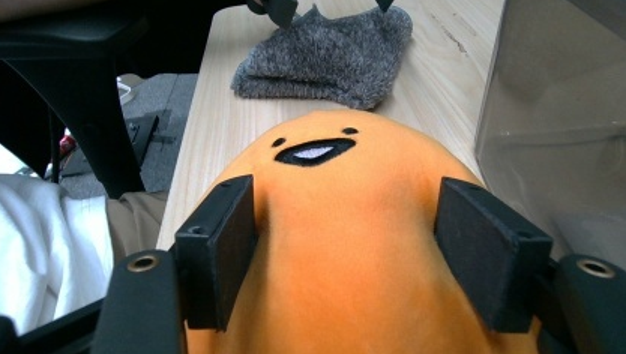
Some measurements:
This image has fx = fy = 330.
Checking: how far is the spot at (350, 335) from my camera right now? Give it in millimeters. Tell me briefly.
The estimated depth of the spot at (350, 335) from the camera is 76mm.

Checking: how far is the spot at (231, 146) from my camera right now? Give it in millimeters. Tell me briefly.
The estimated depth of the spot at (231, 146) from the camera is 252mm.

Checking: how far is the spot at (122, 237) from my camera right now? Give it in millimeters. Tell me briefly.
The estimated depth of the spot at (122, 237) from the camera is 296mm.

